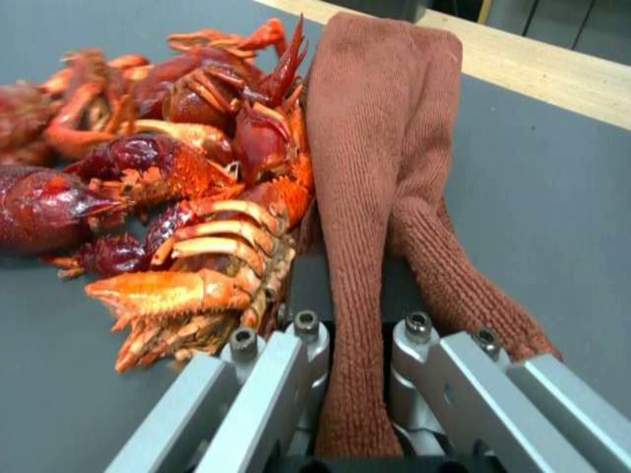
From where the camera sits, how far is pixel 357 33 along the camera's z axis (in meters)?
0.18

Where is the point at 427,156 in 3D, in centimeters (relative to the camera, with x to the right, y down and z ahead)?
(5.1, -2.8, 14.7)

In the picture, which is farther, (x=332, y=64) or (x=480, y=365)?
(x=332, y=64)

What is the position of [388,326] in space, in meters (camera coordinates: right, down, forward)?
(0.022, 0.019, 0.094)

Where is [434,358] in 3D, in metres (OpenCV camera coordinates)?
(0.028, 0.021, 0.076)

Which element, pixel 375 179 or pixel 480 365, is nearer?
pixel 480 365

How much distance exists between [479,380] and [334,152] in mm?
81

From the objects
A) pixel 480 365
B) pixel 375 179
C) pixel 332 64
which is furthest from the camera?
pixel 332 64

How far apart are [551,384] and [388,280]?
5.0 centimetres

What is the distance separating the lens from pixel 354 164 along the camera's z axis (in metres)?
0.12

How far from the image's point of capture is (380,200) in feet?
0.37

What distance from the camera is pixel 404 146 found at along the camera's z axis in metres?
0.14

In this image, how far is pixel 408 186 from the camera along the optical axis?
0.445 ft

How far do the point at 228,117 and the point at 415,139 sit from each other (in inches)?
4.06

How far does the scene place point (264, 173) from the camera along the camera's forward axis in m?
0.16

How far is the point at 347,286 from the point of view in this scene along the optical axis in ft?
0.32

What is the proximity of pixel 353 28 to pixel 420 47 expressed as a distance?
39 millimetres

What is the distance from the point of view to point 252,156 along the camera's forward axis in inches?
6.28

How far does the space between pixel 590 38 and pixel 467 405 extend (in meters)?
2.63

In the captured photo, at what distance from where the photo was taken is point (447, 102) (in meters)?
0.16

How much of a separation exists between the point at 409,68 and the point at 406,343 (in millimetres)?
119

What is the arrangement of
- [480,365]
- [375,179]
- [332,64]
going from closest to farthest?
[480,365] → [375,179] → [332,64]
